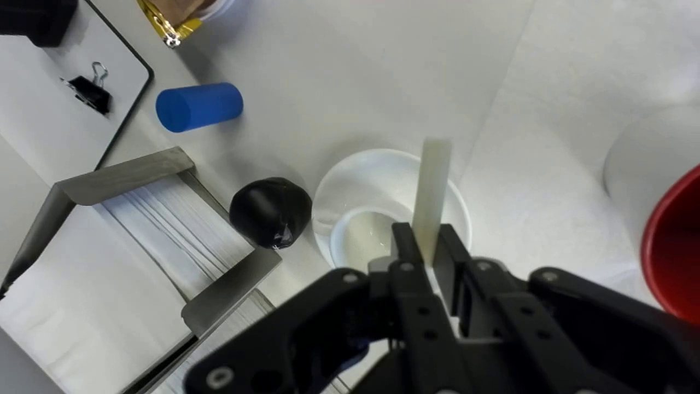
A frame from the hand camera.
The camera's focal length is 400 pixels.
For this image, is the camera closer to point (248,118) or not, when compared with point (354,316)?
A. Yes B. No
B.

Depth reading at point (380,236)?
A. 57 centimeters B. 27 centimeters
B.

From the camera, how far is point (425,97)?
A. 14 centimeters B. 27 centimeters C. 8 centimeters D. 4 centimeters
B.

which of point (452,310) and point (613,126) does the camera see from farther away
A. point (452,310) B. point (613,126)
B.

How far off is point (206,374) from whoever took this picture?
A. 8 centimeters B. 5 centimeters C. 3 centimeters
A.

